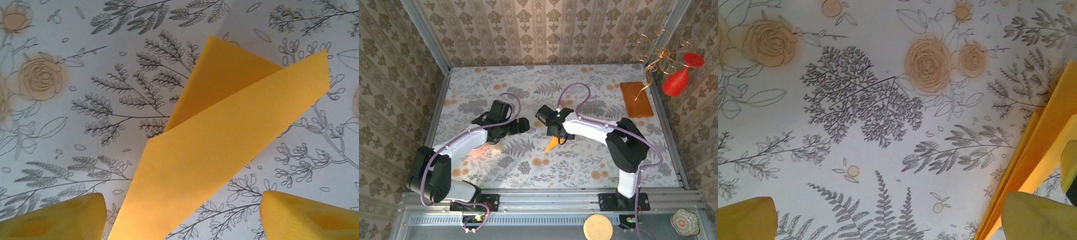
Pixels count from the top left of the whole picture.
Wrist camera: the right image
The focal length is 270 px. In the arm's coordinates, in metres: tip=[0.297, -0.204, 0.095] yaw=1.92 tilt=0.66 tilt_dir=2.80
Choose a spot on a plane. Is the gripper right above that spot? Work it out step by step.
Plane: at (1050, 135)
Going straight down, the gripper lands at: (829, 170)
Error right in the image ≈ 0.185 m
Error up in the image ≈ 0.015 m
Image right, in the arm's axes = (cos(yaw), sin(yaw)) = (cos(1.92), sin(1.92)) = (-0.342, 0.940)
Image up, in the arm's axes = (-sin(yaw), cos(yaw)) = (-0.940, -0.342)
Move = error right * image right + error up * image up = 0.185 * (-0.342, 0.940) + 0.015 * (-0.940, -0.342) = (-0.077, 0.169) m
Target = tip + move = (0.297, -0.204) + (-0.077, 0.169) = (0.220, -0.035) m
Length of the move = sqrt((-0.077)^2 + 0.169^2) = 0.186 m
Lined up (within 0.02 m)? 0.186 >= 0.02, so no
